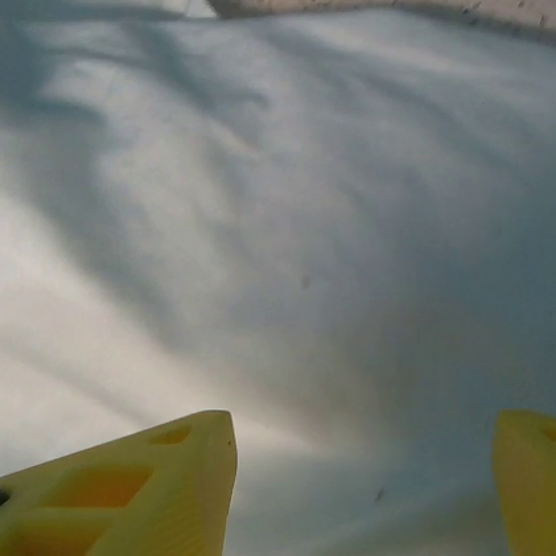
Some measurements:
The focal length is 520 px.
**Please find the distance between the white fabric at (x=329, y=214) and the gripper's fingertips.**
66mm

